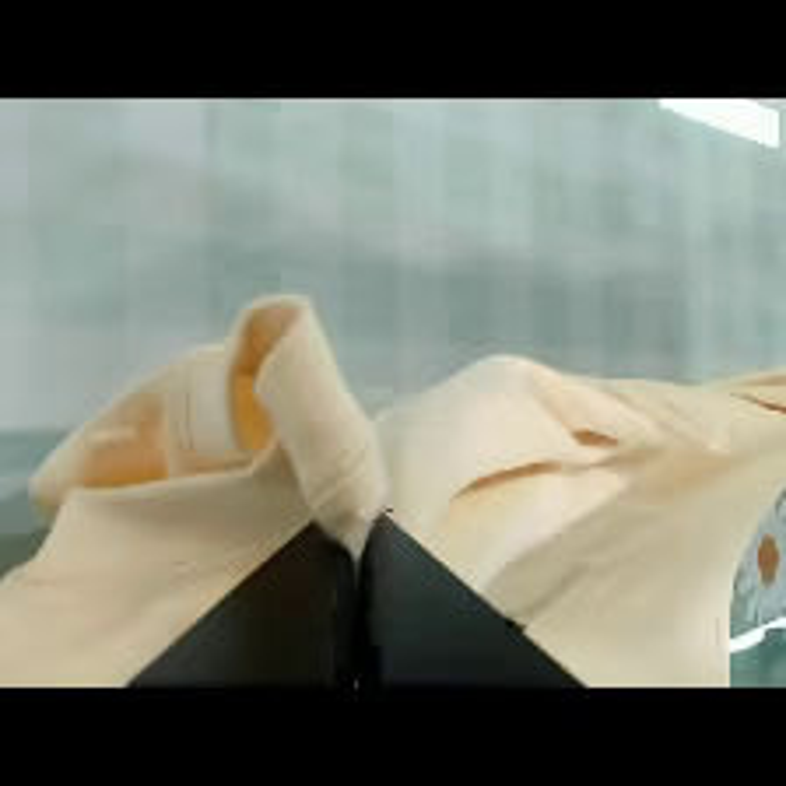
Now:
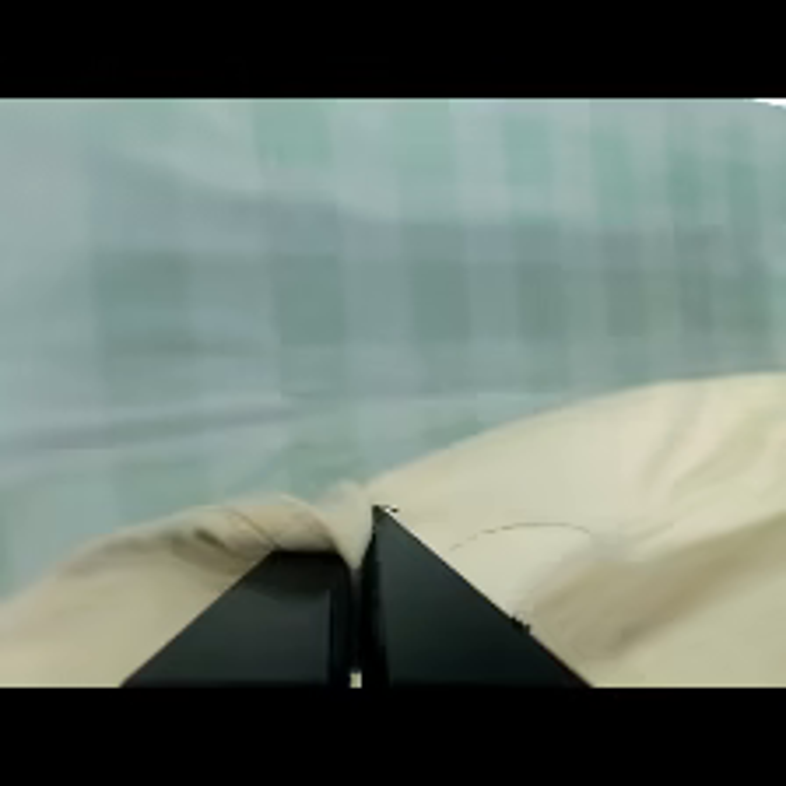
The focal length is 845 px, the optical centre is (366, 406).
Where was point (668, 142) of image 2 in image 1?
out of view
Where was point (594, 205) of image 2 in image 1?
out of view
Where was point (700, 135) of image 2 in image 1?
out of view
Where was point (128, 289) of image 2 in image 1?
out of view
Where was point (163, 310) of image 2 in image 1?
out of view
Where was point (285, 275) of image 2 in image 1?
out of view
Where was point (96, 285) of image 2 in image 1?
out of view
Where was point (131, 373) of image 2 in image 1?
out of view
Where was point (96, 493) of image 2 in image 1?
out of view
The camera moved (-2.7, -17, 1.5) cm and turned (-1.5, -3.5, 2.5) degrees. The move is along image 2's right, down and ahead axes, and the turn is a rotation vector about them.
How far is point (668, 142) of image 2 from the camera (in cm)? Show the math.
In image 1: out of view, so can't triangulate
Depth ≈ 55.2 cm
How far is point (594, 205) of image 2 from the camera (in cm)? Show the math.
In image 1: out of view, so can't triangulate
Depth ≈ 50.2 cm
